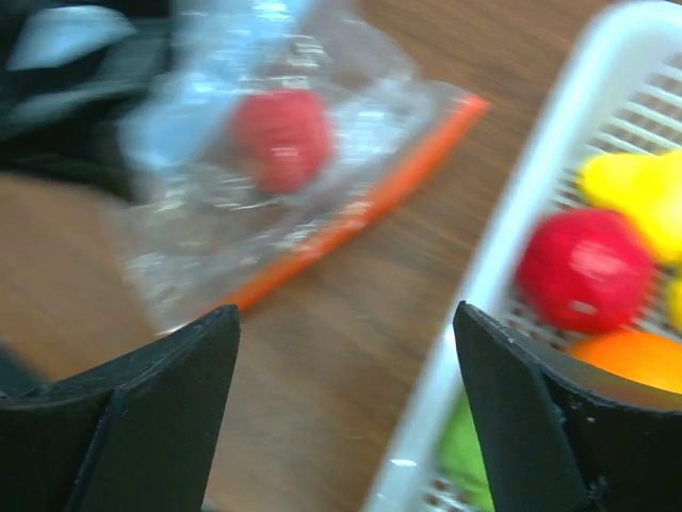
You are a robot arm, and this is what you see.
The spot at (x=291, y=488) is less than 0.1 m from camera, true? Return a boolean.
False
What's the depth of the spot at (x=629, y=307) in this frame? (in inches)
The camera is 9 in from the spot at (x=629, y=307).
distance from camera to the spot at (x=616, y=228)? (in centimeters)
Depth: 24 cm.
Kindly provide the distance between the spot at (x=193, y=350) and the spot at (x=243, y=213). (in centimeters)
Straight line: 21 cm.
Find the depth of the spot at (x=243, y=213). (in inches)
12 in or so.
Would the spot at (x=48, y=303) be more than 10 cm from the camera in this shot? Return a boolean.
True
